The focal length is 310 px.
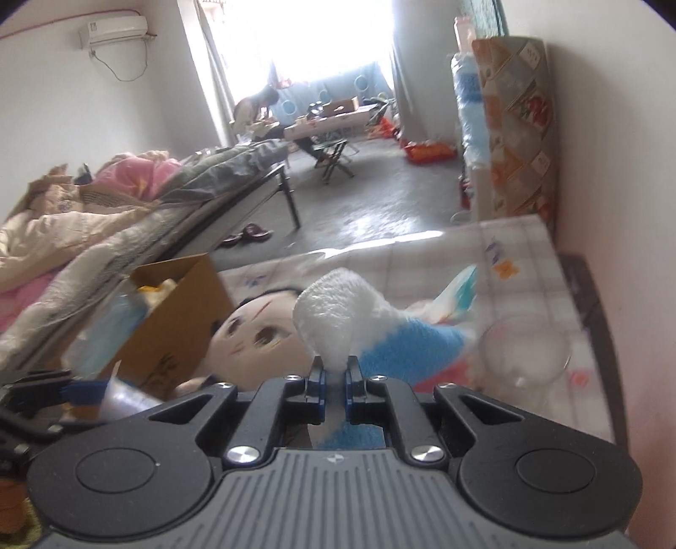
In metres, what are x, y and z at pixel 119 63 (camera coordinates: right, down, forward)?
(-2.178, -2.276, 1.986)

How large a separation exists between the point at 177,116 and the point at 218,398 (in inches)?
143.77

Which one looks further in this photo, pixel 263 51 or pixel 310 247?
pixel 263 51

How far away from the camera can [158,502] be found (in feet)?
0.128

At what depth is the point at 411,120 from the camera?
226.7 cm

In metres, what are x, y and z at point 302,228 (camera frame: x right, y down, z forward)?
(-0.187, -0.336, 1.732)

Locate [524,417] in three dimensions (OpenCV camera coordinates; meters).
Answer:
(0.049, 0.033, 0.066)

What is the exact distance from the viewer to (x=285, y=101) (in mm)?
3475

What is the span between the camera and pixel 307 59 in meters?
3.045

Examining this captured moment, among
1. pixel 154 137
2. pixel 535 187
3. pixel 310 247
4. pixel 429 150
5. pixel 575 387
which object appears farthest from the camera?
pixel 154 137

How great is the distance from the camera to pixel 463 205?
4.792 ft

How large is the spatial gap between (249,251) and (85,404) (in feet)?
5.082

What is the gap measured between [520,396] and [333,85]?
4051 mm

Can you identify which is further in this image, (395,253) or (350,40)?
(350,40)

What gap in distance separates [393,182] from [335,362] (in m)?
2.045

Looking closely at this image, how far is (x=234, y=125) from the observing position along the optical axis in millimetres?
2580

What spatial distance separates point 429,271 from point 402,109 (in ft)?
7.756

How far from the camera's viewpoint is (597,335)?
26.1cm

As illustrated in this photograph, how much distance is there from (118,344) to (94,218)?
573 mm

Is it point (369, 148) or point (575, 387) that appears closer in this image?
point (575, 387)

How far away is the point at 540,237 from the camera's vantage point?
0.395 meters

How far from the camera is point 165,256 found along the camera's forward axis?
903 mm

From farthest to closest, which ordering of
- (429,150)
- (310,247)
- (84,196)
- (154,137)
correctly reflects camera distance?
1. (154,137)
2. (429,150)
3. (310,247)
4. (84,196)
